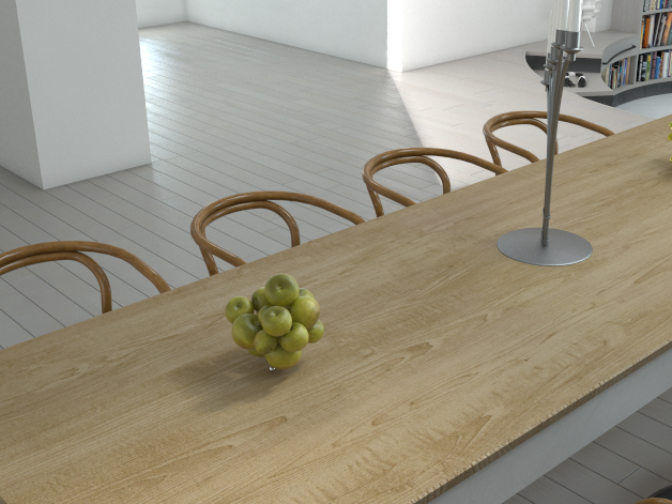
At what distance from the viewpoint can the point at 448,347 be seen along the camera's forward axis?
2144 mm

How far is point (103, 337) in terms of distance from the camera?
222cm

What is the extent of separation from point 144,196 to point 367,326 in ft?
11.0

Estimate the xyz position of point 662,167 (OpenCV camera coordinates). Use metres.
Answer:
(1.13, -0.29, 3.24)

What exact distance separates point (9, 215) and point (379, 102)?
3.03 m

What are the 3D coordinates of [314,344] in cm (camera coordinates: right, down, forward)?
(-5, 21, 217)

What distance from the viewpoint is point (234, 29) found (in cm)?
972

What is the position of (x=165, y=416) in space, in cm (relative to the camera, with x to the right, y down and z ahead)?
(-34, 33, 192)

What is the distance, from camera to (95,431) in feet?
6.17

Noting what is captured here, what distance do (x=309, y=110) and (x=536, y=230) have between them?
4.40 metres

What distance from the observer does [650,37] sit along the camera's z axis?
9.59m

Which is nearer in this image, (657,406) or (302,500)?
(302,500)

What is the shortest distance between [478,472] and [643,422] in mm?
1608

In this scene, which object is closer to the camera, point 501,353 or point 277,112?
point 501,353

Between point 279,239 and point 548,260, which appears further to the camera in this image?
point 279,239

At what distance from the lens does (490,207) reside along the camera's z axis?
293 cm

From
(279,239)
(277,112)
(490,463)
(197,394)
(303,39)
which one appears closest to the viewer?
(490,463)

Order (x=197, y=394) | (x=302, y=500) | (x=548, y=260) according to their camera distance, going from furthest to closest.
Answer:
(x=548, y=260), (x=197, y=394), (x=302, y=500)

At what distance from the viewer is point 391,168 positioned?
5.73m

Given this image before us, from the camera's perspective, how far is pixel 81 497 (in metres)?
1.70

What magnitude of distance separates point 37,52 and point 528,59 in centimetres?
495

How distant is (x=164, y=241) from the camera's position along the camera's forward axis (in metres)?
4.77

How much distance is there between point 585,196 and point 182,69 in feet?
19.1
